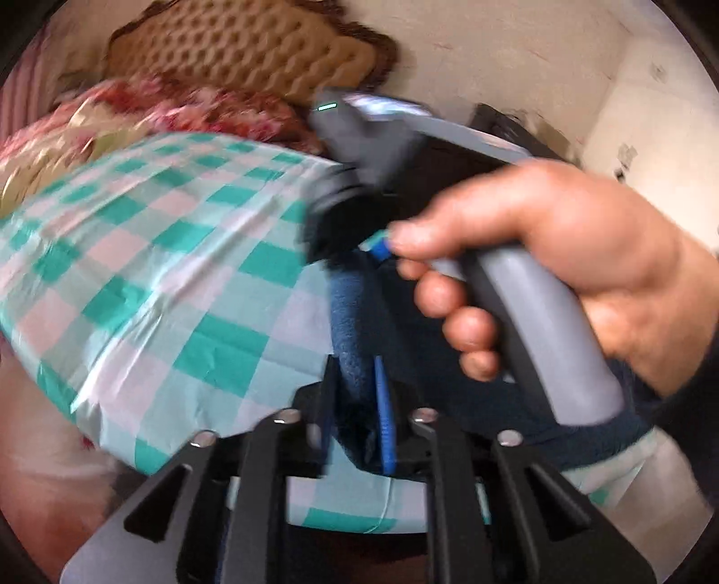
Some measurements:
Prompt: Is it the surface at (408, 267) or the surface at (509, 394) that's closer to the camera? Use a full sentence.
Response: Depth-wise, of the surface at (408, 267) and the surface at (509, 394), the nearer is the surface at (408, 267).

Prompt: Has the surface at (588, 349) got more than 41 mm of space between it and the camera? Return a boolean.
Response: True

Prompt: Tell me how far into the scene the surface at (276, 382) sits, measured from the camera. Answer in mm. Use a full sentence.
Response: The depth of the surface at (276, 382) is 182 mm.

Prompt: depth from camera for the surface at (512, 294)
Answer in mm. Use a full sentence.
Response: The scene depth at the surface at (512, 294) is 86 mm.

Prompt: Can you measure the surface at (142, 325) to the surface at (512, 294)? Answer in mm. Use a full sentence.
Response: The estimated distance from the surface at (512, 294) to the surface at (142, 325) is 239 mm.

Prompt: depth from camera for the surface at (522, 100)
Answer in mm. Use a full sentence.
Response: Relative to the camera, the surface at (522, 100) sits at a depth of 1093 mm.

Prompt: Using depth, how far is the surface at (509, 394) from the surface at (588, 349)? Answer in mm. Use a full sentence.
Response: A string stretched from the surface at (509, 394) to the surface at (588, 349) would measure 125 mm.

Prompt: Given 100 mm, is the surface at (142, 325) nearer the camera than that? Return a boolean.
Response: False

